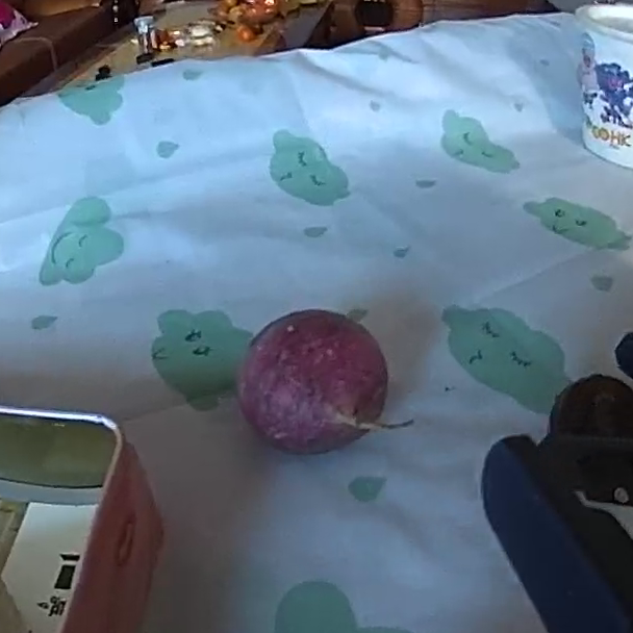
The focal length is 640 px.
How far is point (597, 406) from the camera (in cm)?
18.7
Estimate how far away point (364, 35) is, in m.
3.004
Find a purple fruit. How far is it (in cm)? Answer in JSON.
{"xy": [312, 379], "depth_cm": 19.9}
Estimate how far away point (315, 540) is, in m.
0.191
